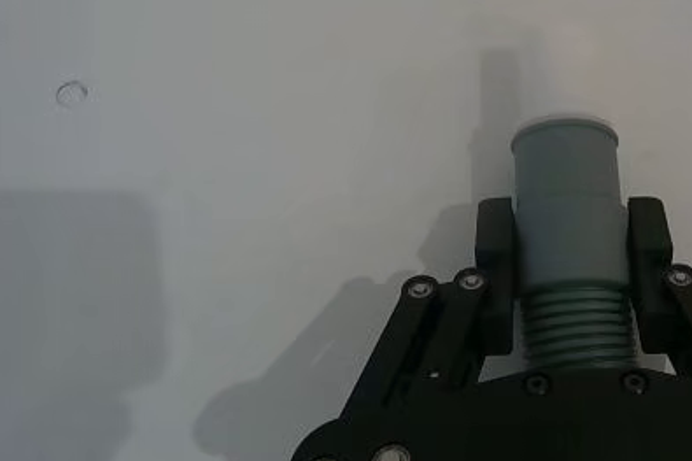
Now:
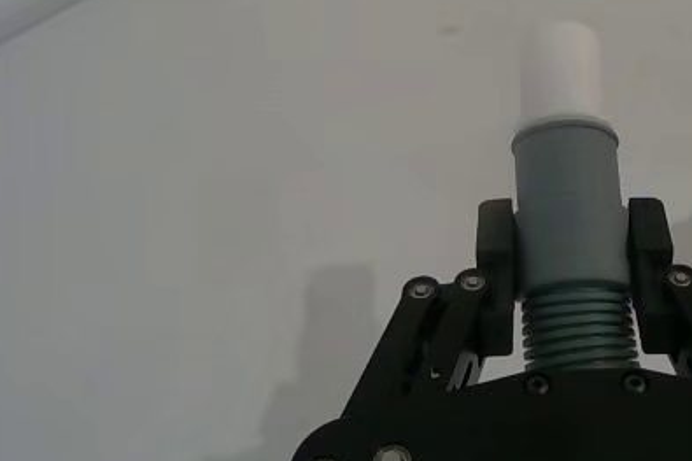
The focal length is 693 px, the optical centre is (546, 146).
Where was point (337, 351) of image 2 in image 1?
[438, 52]
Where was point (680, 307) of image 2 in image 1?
on the gripper
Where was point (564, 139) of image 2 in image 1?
moved
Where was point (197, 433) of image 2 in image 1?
[235, 90]
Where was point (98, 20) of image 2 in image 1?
out of view
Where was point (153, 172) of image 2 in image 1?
out of view
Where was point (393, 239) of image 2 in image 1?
out of view
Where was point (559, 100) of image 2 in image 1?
moved
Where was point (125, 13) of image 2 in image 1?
out of view
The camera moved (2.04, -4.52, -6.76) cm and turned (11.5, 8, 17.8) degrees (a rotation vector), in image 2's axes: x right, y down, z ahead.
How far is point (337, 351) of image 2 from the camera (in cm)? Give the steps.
Same point in image 1: (438, 52)
Lens distortion: small
Corrected for the turn = (438, 52) rotated by (-11.5, -8, -17.8) degrees = (335, 243)
Disparity in y = 243 - 351 = -108 px
Pixels from centre = 243 - 146 = 97 px
Depth = (focal length * move down - pixels from centre * move ahead) / disparity = (693 * (-4.52) - 97 * (-6.76)) / (-108) = (-3132.36 - (-655.72)) / (-108) = -2476.64 / (-108) = 22.9 cm
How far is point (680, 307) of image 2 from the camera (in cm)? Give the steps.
Same point in image 1: it moves with the camera, so can't triangulate
Estimated depth ≈ 13.4 cm
